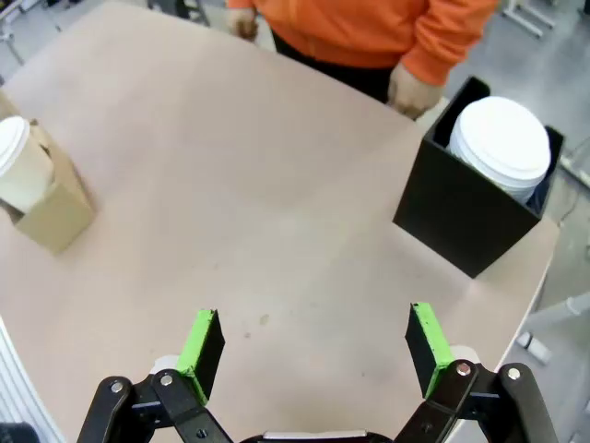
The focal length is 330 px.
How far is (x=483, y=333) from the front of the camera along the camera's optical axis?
0.296 meters

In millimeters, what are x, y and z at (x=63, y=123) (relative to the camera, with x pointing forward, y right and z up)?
(493, -427, 192)

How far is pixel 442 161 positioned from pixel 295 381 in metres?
0.233

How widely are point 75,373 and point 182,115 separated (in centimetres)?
37.9

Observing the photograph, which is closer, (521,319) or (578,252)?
(521,319)

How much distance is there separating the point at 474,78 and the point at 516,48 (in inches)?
98.53

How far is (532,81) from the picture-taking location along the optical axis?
5.569 ft

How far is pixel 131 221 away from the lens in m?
0.387

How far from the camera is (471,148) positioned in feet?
0.765

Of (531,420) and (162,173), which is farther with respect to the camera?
(162,173)

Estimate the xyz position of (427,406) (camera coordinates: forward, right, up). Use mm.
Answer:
(82, 38, -51)

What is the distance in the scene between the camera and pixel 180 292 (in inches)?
13.53

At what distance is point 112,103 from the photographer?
49.4cm

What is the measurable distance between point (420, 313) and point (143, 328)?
30.3 cm

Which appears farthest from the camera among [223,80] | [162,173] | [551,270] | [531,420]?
[551,270]

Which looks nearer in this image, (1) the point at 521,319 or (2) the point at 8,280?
(1) the point at 521,319

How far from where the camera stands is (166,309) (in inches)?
13.24

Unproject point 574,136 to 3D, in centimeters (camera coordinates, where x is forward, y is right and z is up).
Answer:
(148.5, 171.3, 56.2)

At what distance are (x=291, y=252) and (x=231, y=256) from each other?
65mm

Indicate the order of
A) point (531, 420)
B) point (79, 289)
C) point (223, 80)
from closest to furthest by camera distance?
point (531, 420) < point (79, 289) < point (223, 80)

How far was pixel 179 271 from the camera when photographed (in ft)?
1.160

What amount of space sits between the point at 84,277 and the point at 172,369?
0.340 meters

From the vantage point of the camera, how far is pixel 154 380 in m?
0.097
